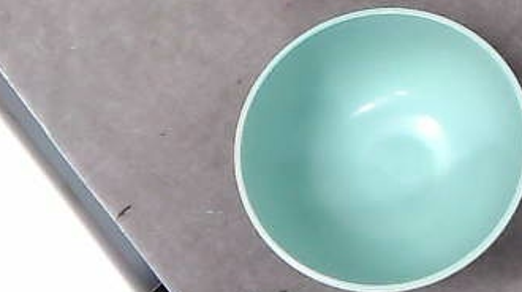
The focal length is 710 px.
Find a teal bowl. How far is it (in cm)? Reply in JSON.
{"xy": [383, 142], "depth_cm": 34.0}
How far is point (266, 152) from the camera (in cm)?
32.0
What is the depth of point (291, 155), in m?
0.333
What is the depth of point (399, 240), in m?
0.318
